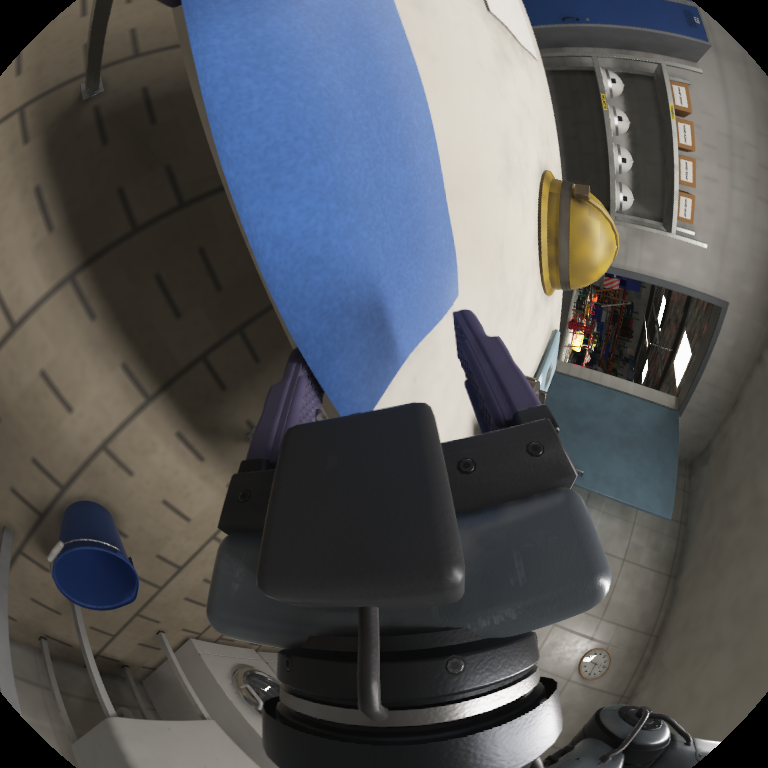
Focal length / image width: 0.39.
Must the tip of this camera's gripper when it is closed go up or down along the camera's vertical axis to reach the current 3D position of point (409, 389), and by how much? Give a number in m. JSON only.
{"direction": "down", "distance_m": 0.023}

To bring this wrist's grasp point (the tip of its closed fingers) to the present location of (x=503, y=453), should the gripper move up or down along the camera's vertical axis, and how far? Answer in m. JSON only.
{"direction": "down", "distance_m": 0.035}

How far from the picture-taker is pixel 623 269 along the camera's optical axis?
1.731 metres

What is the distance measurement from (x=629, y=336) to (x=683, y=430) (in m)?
19.459

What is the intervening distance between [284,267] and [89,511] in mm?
1031

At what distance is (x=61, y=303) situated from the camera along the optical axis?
1.376 feet

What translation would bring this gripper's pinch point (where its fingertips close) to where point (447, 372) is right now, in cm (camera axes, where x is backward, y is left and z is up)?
(-11.6, -5.9, -0.8)

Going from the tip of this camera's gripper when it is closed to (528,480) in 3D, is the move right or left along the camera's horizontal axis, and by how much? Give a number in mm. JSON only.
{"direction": "right", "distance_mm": 32}

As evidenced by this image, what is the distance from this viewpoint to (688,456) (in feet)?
6.650

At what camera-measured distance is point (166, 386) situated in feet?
2.426

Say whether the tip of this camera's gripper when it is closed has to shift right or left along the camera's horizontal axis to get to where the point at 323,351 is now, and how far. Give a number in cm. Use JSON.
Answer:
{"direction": "left", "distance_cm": 2.9}

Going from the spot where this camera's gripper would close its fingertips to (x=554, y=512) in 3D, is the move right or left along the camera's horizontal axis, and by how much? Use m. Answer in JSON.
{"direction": "right", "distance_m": 0.035}

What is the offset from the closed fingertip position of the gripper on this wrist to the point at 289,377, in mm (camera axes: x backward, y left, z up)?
(25, 44, -16)

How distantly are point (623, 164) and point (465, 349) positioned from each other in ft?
7.321

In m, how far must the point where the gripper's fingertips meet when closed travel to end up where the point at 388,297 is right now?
0.033

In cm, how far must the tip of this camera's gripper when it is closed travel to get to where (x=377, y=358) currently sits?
1.3

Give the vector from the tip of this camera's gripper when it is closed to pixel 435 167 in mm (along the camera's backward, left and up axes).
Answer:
(-4, -35, 128)

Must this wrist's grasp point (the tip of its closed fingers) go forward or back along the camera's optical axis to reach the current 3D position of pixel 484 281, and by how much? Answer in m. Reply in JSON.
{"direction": "forward", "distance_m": 0.130}

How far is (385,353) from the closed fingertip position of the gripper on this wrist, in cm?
1.7

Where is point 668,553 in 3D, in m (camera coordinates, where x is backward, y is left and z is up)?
(-1.553, -2.729, -1.626)
